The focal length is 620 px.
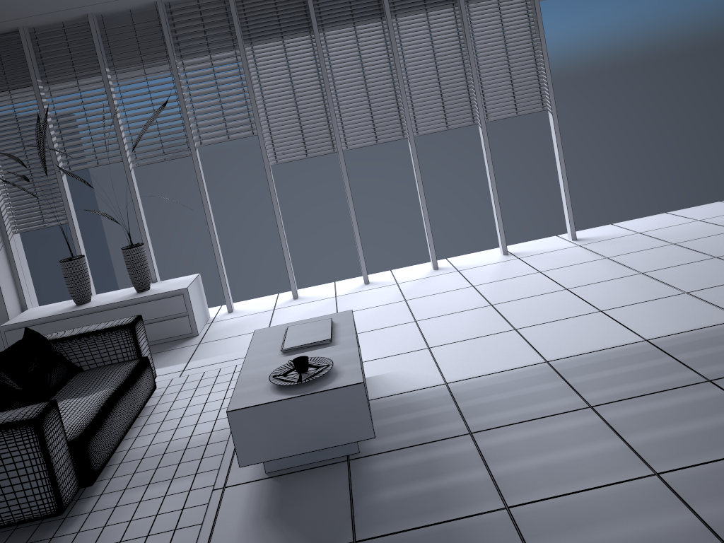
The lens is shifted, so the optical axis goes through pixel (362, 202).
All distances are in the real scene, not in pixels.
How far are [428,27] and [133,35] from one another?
284 centimetres

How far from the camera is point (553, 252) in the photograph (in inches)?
236

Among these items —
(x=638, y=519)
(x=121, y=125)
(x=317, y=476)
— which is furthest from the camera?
(x=121, y=125)

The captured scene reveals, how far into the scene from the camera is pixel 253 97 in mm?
5957

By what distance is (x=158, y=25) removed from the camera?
5.94m

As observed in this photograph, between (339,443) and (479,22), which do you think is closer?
(339,443)

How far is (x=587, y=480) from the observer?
8.15 ft

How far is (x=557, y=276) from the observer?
522 cm

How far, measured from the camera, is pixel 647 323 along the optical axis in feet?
12.8

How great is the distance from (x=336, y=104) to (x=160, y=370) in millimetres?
2918

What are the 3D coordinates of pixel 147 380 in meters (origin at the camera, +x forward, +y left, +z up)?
(4.08, 1.40, -1.16)

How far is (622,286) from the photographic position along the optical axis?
4.66m

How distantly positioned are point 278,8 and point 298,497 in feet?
15.0

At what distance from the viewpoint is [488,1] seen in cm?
613

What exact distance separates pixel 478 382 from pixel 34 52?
16.6 ft

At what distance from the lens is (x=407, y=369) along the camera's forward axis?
12.9 feet

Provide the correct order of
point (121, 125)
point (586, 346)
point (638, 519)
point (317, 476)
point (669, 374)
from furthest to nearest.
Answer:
point (121, 125), point (586, 346), point (669, 374), point (317, 476), point (638, 519)

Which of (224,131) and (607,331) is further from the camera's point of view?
(224,131)

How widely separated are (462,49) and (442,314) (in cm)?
275

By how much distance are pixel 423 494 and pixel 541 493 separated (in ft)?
1.58

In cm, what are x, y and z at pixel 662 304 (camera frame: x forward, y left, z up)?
(416, -201, -68)

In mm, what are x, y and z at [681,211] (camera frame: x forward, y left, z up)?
(6648, -3413, -94)

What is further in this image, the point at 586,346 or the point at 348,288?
the point at 348,288
